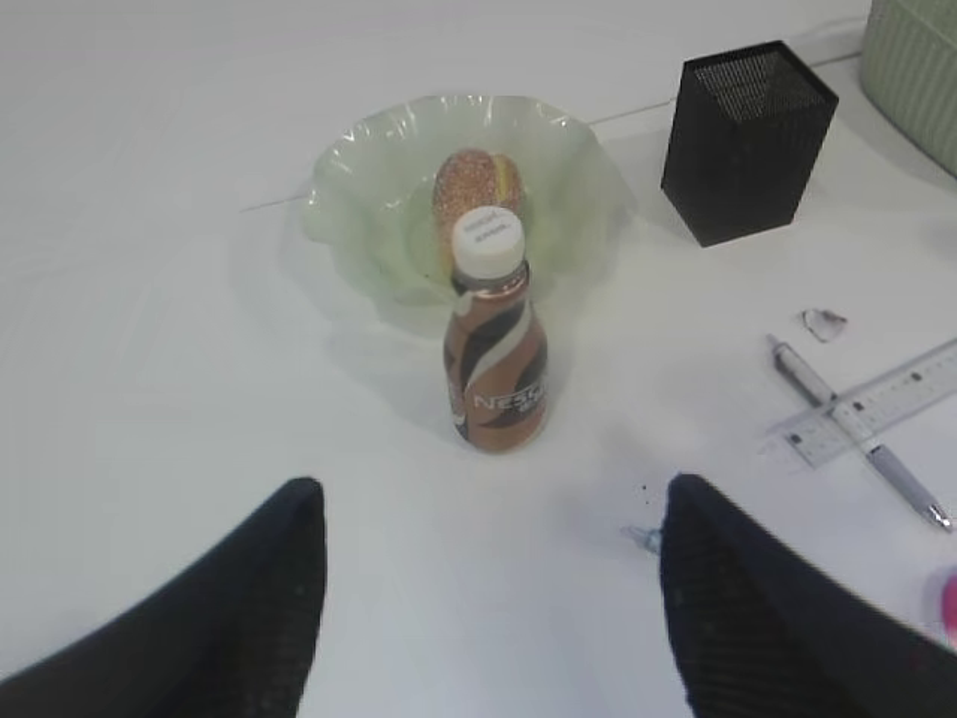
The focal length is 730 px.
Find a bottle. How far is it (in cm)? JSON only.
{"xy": [497, 347], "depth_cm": 36.3}
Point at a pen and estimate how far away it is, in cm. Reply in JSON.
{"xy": [793, 367], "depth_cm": 45.9}
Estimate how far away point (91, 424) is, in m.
0.470
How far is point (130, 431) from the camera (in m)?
0.466
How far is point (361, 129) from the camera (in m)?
0.552
